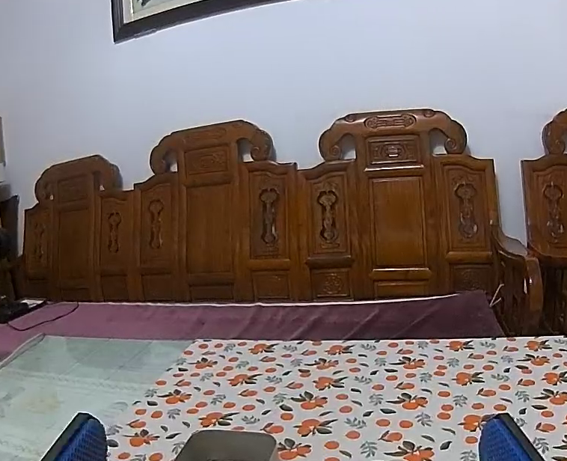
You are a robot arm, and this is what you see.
Q1. Ranking pixel (564,366) and pixel (448,88) by distance from the camera, which comes out farther? Reply in plain English.
A1. Seen from the camera, of pixel (564,366) and pixel (448,88) the further one is pixel (448,88).

Q2. Please report the distance between the lens and pixel (416,70). Reply in plain English.
A2. Looking through the camera, pixel (416,70) is about 1.55m away.

Q3. Guess how far pixel (374,250) is from the lens. Reply in plain English.
A3. The distance from the camera to pixel (374,250) is 1.58m.

Q4. How far into the scene is pixel (238,88), counting from the camera? Reply in plain English.
A4. Looking through the camera, pixel (238,88) is about 1.74m away.

